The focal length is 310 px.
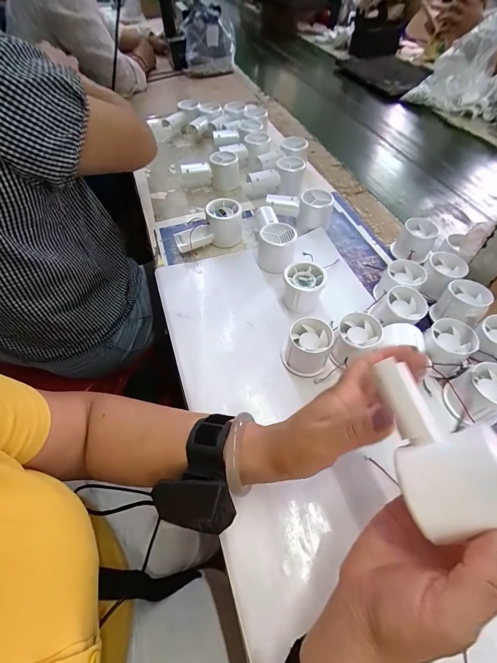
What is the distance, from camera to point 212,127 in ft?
2.315

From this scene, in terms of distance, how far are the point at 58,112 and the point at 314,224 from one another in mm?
387

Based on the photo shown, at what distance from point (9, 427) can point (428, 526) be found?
0.285m

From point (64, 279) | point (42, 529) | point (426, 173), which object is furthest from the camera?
point (426, 173)

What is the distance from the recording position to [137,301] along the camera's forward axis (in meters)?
0.657

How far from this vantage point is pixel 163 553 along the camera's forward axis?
39.4 centimetres

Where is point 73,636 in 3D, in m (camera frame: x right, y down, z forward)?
(-0.112, 0.195, 0.196)

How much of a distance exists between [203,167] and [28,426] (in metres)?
0.537

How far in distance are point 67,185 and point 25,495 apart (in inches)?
15.21

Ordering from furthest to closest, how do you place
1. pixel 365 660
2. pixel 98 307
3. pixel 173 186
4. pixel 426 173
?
pixel 426 173
pixel 173 186
pixel 98 307
pixel 365 660

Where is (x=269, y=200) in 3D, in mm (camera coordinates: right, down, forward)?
(36, -224, 524)

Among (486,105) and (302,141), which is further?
(486,105)

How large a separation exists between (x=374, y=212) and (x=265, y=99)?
58.9 centimetres

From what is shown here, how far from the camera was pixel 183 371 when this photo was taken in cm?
39.6

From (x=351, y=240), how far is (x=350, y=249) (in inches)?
0.97

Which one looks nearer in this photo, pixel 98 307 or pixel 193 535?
pixel 193 535

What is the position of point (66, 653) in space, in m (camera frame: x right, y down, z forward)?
(-0.112, 0.198, 0.188)

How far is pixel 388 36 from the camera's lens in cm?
116.1

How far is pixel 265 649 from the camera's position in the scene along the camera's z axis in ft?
0.801

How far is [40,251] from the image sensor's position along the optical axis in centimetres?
44.9

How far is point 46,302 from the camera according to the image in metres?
0.485

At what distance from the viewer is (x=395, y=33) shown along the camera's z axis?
115.7 centimetres

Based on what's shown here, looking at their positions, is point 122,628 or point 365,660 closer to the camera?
point 365,660
